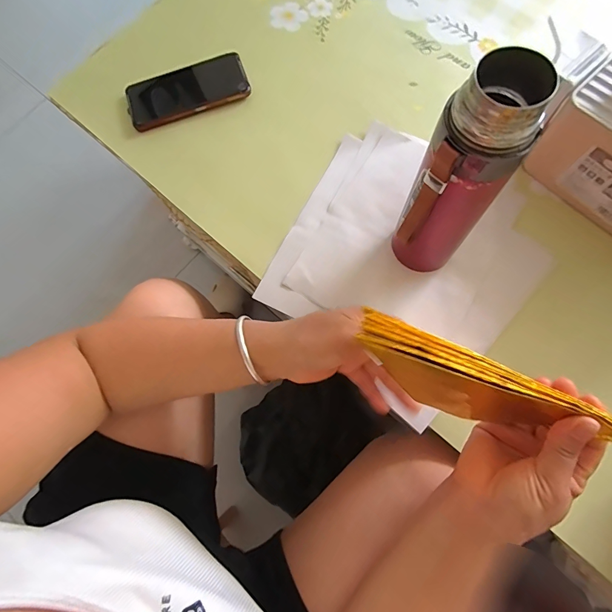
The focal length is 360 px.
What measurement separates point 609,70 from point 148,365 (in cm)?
52.8

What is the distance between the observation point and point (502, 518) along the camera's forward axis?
0.254 meters

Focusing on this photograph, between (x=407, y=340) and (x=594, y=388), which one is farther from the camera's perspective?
(x=594, y=388)

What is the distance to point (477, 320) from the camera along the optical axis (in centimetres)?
38.6

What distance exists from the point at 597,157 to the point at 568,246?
0.094m

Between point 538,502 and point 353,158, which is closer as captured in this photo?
point 538,502

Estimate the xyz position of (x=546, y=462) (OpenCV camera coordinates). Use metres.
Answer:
(0.169, 0.110, 0.252)

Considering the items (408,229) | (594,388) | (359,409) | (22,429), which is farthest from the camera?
(359,409)

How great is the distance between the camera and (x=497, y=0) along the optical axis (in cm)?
52.4

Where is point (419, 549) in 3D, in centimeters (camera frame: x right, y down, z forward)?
(9.1, 19.7, 29.0)

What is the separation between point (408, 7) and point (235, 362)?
57.4 centimetres

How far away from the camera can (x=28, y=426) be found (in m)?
0.249

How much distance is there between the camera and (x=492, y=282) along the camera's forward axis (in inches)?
15.60

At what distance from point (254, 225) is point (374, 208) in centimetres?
24.0

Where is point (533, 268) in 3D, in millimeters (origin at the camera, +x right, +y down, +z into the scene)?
(253, -42, 400)

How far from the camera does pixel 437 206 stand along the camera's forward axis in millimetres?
293

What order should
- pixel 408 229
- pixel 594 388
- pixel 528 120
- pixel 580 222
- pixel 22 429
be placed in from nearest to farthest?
pixel 528 120 < pixel 22 429 < pixel 408 229 < pixel 594 388 < pixel 580 222

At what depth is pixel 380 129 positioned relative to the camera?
0.459 meters

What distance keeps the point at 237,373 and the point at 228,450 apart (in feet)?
1.906

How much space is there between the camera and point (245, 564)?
1.569ft

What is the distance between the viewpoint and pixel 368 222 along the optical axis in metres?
0.427

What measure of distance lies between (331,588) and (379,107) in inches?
24.53

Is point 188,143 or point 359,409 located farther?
point 359,409
